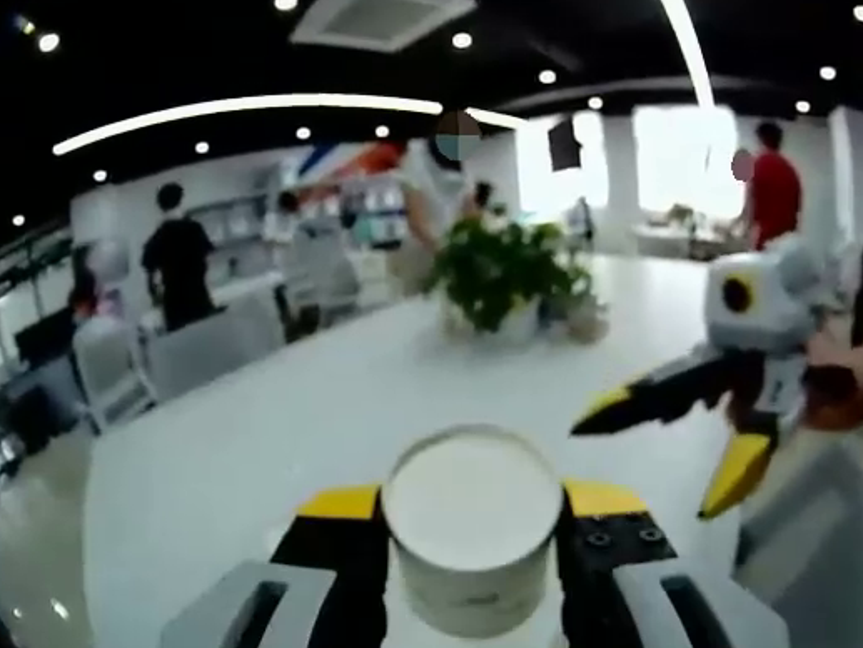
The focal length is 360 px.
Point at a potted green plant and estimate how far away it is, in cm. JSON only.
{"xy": [494, 269], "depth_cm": 74.1}
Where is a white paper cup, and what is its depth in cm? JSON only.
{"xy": [471, 498], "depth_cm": 9.0}
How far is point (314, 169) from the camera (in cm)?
468.5
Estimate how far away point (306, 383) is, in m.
0.826
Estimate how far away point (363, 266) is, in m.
2.657
